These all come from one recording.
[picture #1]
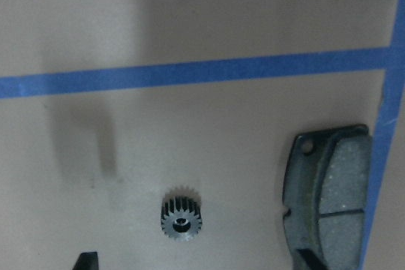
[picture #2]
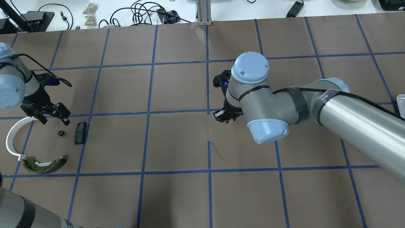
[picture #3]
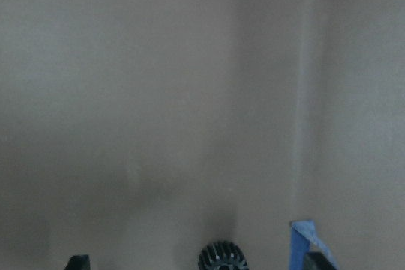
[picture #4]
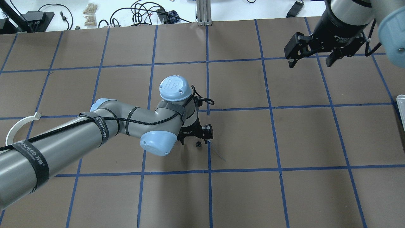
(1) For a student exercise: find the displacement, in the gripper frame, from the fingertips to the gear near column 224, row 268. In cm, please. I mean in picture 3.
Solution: right: 1.5 cm, down: 0.5 cm and forward: 0.2 cm
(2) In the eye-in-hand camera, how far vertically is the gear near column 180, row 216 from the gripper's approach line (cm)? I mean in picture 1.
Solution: up: 1.4 cm
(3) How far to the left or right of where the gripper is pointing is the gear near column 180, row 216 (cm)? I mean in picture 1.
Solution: left: 0.6 cm
